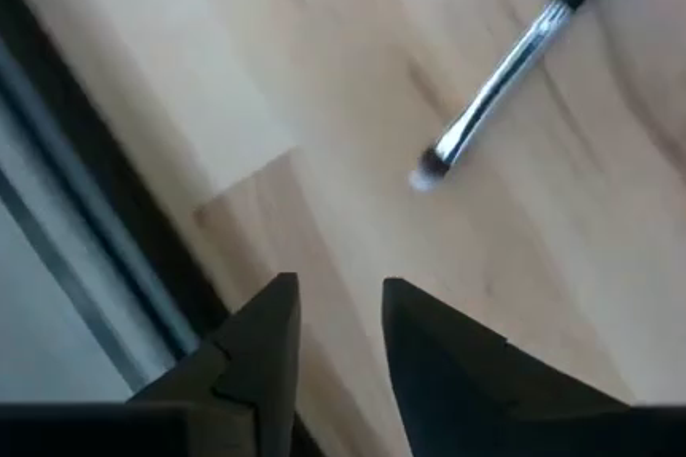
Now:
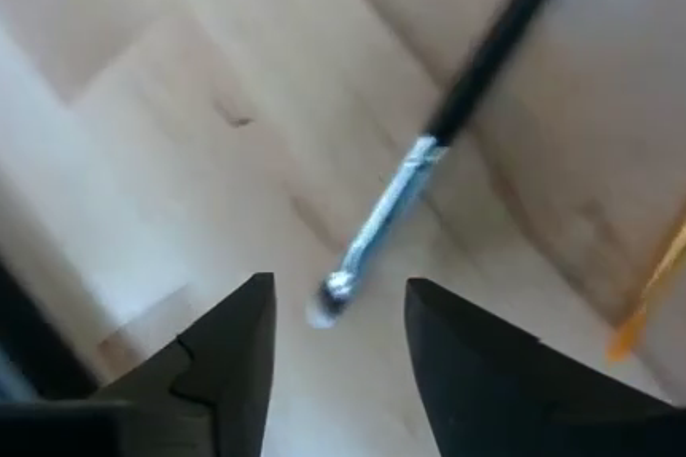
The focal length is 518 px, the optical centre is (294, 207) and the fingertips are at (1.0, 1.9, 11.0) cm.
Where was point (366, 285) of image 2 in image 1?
[472, 155]
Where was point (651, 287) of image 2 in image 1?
out of view
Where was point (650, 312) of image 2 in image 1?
out of view
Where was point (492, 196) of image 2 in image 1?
[604, 70]
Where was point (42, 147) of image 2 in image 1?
[163, 16]
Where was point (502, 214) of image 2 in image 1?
[611, 87]
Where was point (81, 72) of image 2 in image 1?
out of view
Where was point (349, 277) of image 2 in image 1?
[457, 143]
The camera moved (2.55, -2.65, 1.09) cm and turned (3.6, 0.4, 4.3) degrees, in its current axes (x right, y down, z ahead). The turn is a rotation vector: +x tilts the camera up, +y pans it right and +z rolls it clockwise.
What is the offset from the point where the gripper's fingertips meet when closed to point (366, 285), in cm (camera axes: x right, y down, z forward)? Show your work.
Same point in image 1: (472, 155)
Lens distortion: small
Without the rotation = (472, 155) rotated by (-3.6, -0.4, -4.3) degrees = (464, 175)
Parallax in y = 175 - 285 = -110 px
Pixels from centre = 175 - 207 = -32 px
Depth = (focal length * move down - pixels from centre * move ahead) / parallax = (518 * (-2.65) - (-32) * 1.09) / (-110) = (-1372.7 - (-34.88)) / (-110) = -1337.82 / (-110) = 12.2 cm
Right of the camera = (x - centre x) * depth / focal length = (366 - 294) * 12.2 / 518 = 1.7 cm
Down from the camera = (y - centre y) * depth / focal length = (285 - 207) * 12.2 / 518 = 1.8 cm
Offset = (right, down, depth) - fingertips = (1.7, 1.8, 12.2) - (1.0, 1.9, 11.0) = (0.7, -0.1, 1.2) cm
If I closed now, would that point be between the fingertips? maybe
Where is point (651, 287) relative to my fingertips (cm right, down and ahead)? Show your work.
Same point in image 1: out of view, so can't triangulate
Estimated depth ~ 9.9 cm
Right of the camera ~ 7.0 cm
Down from the camera ~ 1.6 cm
Offset = (right, down, depth) - fingertips = (7.0, 1.6, 9.9) - (1.0, 1.9, 11.0) = (6.0, -0.3, -1.1) cm
If I closed now, would that point be between the fingertips? no
